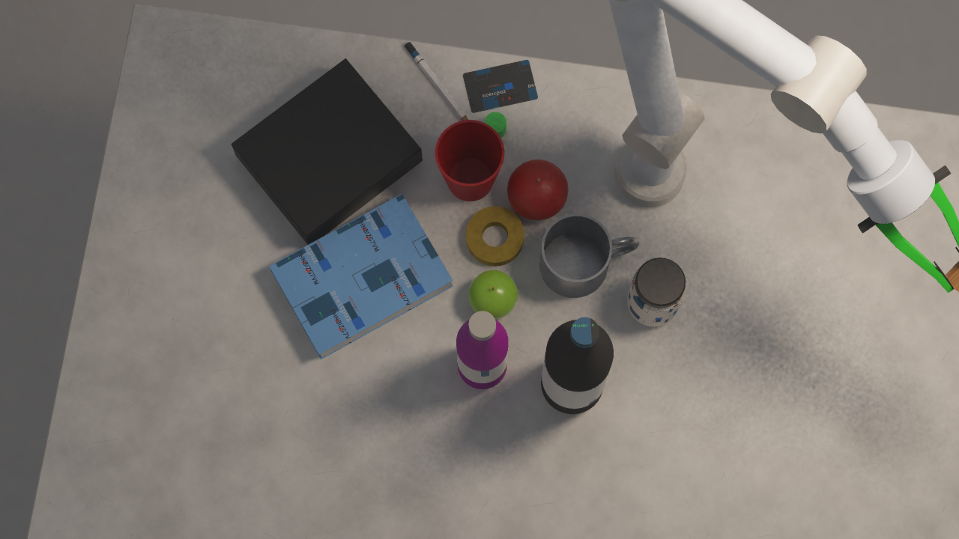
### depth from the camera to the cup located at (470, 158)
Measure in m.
2.4

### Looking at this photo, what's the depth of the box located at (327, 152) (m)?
2.4

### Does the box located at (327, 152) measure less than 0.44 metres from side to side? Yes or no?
Yes.

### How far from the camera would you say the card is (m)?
2.5

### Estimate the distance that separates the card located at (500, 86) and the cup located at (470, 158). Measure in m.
0.1

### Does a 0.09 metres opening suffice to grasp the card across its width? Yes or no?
Yes.

